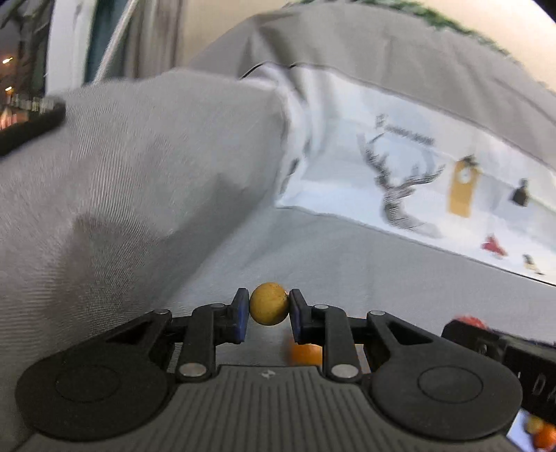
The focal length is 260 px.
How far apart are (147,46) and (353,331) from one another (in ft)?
2.44

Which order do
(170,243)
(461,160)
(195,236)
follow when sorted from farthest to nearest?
(461,160)
(195,236)
(170,243)

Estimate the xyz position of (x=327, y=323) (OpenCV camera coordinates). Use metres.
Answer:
(0.021, 0.033, 0.091)

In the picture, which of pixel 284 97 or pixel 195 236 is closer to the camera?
pixel 195 236

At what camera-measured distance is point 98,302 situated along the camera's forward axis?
89 mm

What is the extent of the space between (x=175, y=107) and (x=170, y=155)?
0.05 meters

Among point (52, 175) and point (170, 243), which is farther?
point (170, 243)

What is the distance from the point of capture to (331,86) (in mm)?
412

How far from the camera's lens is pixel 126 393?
1.80 inches

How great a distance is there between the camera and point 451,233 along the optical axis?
0.41 meters

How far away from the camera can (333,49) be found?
0.40 m

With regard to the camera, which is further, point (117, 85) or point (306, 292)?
point (306, 292)

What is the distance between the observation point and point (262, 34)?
0.44m

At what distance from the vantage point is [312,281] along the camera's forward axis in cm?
27.1

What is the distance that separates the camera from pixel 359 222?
0.40 m

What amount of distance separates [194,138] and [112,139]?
0.191 feet

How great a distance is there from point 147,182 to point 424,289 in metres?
0.32

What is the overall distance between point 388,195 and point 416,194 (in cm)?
6.2

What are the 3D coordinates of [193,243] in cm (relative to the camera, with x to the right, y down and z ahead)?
(-5.1, 0.7, 16.4)

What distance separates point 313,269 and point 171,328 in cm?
21.9

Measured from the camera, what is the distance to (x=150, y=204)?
0.11 m

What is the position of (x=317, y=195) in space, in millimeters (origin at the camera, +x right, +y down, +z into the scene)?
(78, -64, 440)

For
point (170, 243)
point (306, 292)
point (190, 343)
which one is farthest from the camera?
point (306, 292)
